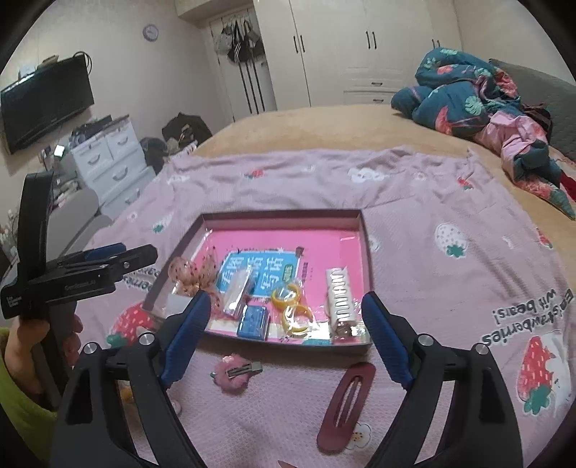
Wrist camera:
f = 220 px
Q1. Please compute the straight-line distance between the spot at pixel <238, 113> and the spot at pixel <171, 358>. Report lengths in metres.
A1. 3.551 m

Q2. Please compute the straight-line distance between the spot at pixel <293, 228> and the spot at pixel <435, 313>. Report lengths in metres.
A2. 0.267 m

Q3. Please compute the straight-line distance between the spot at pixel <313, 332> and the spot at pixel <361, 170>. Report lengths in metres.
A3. 0.401 m

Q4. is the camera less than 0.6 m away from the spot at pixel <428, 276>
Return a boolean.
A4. true

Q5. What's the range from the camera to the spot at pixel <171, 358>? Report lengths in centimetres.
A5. 6.5 cm

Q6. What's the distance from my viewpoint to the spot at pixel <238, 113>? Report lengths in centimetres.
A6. 296.5 cm

